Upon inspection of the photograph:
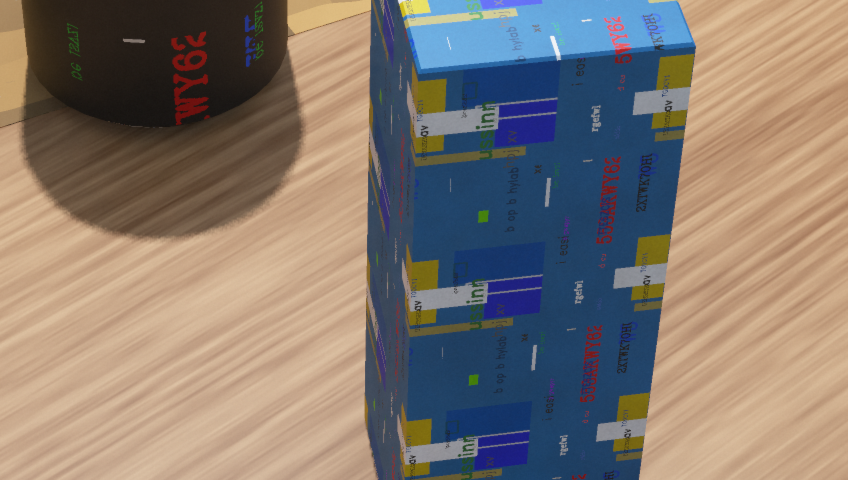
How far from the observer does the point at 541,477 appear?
0.709 m

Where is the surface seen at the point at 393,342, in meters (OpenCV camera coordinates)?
(-0.008, 0.028, 0.692)

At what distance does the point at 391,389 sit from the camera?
0.706 m

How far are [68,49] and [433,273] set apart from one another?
0.244 meters

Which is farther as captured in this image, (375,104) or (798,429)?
(798,429)

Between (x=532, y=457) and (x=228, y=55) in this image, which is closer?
(x=532, y=457)

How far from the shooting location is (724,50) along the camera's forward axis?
904 mm

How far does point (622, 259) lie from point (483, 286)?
3.6 cm

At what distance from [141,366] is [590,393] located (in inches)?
6.54

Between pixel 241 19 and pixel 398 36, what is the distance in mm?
228

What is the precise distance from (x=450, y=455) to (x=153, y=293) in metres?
0.155

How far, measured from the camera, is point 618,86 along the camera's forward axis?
24.07 inches

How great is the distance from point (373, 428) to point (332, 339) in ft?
0.169

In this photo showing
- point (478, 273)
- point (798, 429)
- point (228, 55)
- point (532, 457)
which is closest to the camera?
point (478, 273)

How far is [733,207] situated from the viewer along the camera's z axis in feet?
2.779

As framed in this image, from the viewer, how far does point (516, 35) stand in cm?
60.7

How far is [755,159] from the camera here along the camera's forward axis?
0.864 metres

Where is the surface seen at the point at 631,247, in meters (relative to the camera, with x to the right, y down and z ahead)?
(0.052, 0.002, 0.651)

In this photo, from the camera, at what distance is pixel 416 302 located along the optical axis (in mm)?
651

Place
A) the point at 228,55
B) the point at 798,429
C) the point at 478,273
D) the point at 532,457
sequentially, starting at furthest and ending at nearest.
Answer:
the point at 228,55
the point at 798,429
the point at 532,457
the point at 478,273

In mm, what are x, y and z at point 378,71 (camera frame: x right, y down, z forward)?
(-12, -43, 663)

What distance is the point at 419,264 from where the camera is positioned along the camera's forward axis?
0.641 metres

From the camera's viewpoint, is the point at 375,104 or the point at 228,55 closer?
the point at 375,104
